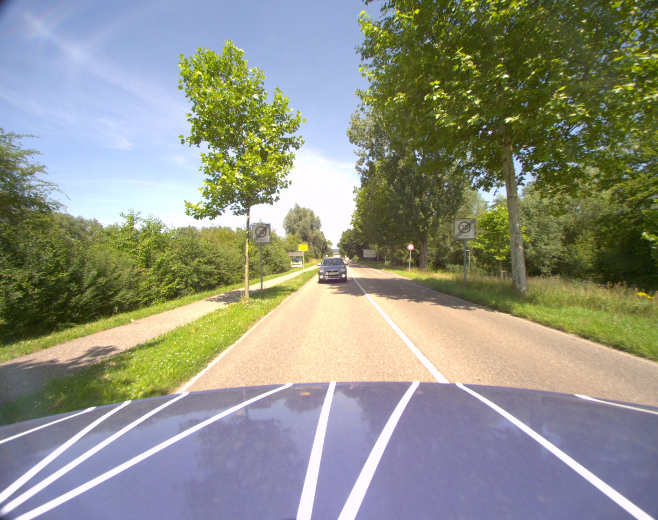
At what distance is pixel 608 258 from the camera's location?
18353 mm

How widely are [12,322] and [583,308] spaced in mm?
13771

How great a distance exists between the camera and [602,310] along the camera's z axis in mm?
5936

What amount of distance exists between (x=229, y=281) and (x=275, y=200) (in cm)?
1002

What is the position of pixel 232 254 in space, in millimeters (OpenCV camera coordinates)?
(-6955, -421, 17900)

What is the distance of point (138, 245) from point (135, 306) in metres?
3.73

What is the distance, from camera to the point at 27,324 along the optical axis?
6.04 m

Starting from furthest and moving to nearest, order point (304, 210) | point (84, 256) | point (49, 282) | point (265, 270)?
point (304, 210) > point (265, 270) > point (84, 256) > point (49, 282)

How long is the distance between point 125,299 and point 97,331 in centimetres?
245

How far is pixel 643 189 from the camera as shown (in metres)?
13.7

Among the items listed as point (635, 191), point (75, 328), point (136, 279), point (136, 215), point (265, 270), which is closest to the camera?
point (75, 328)

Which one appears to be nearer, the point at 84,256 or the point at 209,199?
the point at 209,199

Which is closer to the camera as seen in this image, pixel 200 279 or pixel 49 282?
pixel 49 282

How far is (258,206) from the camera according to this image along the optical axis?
865cm

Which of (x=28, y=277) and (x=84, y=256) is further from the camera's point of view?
(x=84, y=256)

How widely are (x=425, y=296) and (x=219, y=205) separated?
8.51 meters

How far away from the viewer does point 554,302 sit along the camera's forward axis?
682 centimetres

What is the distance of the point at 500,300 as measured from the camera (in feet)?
25.3

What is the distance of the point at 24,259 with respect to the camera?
6.33 m

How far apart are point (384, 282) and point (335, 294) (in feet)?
18.8

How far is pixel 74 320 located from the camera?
7.18m

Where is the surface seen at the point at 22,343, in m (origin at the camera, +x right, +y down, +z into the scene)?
(-7.48, 2.03, 6.13)

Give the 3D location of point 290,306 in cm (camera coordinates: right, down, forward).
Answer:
(-138, 165, 872)
